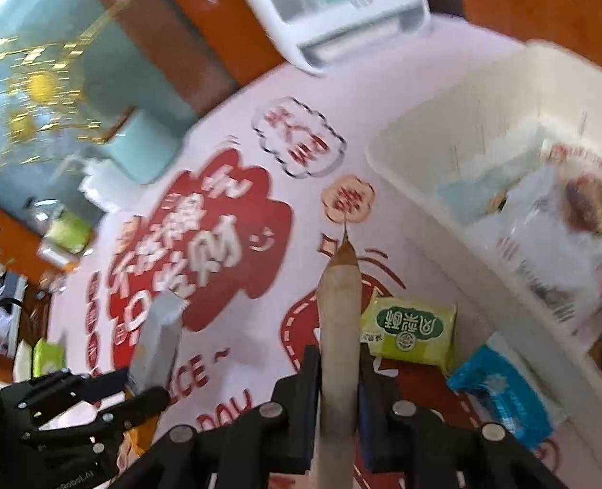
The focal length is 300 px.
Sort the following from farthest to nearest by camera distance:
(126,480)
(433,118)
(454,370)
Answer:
(433,118)
(454,370)
(126,480)

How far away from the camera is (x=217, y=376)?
241 mm

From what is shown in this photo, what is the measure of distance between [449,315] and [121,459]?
0.405 m

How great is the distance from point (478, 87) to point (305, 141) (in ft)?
0.700

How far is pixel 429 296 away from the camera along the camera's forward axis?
19.5cm

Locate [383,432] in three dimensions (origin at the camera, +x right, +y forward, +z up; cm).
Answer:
(2.2, 6.7, -5.2)

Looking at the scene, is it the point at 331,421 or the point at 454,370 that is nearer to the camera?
the point at 331,421

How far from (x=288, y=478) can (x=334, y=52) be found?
1.737ft

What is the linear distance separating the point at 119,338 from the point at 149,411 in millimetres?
255

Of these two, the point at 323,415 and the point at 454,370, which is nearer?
the point at 323,415

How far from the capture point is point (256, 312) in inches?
10.01

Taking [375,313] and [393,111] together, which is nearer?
[375,313]

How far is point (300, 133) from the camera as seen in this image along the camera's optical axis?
1.175ft

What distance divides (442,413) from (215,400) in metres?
0.191

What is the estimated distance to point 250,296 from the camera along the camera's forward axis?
26.6cm

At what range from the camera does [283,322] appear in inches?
9.36

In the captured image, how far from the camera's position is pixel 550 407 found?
0.110m

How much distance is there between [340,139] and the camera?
0.318 meters

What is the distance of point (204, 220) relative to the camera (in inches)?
14.07

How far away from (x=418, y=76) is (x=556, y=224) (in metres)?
0.315

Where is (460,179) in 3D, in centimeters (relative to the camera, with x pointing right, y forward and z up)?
(13.5, 22.1, 6.0)

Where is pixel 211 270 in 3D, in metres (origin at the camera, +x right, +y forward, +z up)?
(-0.097, 0.307, -0.027)

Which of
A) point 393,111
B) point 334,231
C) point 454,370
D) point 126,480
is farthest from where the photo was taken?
point 393,111
